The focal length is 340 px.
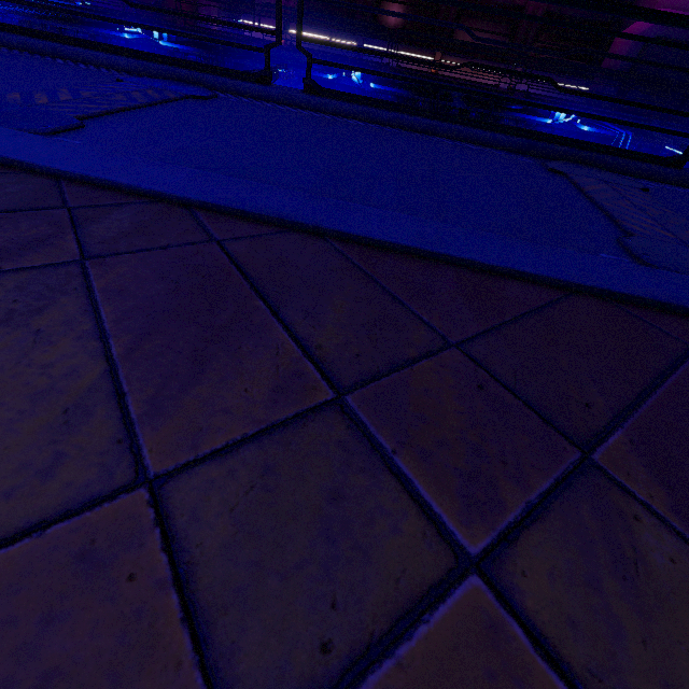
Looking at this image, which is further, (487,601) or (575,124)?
(575,124)

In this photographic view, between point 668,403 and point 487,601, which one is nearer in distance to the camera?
point 487,601

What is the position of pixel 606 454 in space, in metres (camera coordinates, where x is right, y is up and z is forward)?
(0.65, -0.28, 0.86)

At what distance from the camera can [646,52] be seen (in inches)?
602

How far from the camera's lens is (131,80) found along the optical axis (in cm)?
400

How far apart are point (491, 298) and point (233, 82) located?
4.85 meters

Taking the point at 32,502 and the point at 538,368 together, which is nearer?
the point at 32,502

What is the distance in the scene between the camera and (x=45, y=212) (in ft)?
4.38

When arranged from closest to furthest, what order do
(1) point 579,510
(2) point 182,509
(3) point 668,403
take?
(2) point 182,509 → (1) point 579,510 → (3) point 668,403

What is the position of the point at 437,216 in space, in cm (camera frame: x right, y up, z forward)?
(60, 83, 223)

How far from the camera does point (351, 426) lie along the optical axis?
81 centimetres

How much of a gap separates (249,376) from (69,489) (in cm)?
40

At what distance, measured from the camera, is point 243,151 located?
8.79 ft

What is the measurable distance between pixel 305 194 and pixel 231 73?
4.05 metres

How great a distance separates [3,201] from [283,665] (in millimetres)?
1826

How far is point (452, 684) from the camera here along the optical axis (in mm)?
505

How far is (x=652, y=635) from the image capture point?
23.1 inches

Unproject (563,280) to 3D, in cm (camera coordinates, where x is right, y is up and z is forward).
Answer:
(94, 28, 148)

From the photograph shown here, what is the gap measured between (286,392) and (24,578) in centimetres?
53

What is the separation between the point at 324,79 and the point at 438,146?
13232 mm

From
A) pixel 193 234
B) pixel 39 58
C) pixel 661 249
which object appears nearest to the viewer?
pixel 193 234

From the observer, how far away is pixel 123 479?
0.65 meters

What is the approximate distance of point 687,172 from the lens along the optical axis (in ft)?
13.7
